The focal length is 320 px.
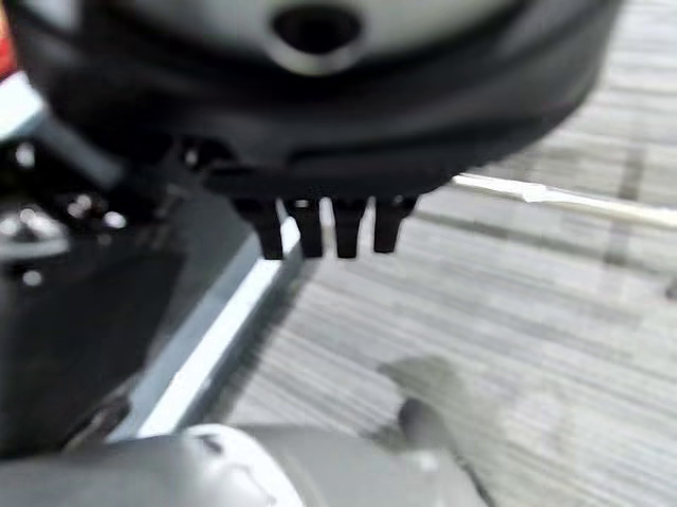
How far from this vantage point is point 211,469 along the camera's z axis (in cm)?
9.2

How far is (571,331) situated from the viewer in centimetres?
52.9

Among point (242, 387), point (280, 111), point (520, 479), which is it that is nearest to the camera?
point (280, 111)

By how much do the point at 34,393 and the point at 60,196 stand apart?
0.055 metres

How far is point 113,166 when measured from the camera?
3.10 inches

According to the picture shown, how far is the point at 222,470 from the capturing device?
0.092 m

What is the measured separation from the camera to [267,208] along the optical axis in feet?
0.289

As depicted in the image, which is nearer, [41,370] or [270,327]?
[41,370]

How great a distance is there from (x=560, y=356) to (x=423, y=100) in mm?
607

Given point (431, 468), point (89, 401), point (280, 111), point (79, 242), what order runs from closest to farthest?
1. point (280, 111)
2. point (79, 242)
3. point (89, 401)
4. point (431, 468)

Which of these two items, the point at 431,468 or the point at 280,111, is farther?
the point at 431,468

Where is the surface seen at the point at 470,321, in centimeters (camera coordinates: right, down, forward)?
(24.4, 10.5, 58.2)

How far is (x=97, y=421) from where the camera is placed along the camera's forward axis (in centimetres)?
11.7

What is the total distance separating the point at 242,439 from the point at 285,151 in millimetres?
90

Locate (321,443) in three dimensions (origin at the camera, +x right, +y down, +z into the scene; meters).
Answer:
(-0.006, 0.064, 0.115)

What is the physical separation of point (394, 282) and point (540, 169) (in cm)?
41.7

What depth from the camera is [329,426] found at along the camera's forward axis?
22.10 inches

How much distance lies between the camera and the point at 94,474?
0.208 ft

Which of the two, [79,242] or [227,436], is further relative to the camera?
[227,436]

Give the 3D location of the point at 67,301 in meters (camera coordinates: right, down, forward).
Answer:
(-0.072, 0.010, 0.085)

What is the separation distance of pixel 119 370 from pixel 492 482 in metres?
0.543

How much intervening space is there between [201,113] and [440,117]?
0.138 feet

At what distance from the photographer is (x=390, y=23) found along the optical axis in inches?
1.77
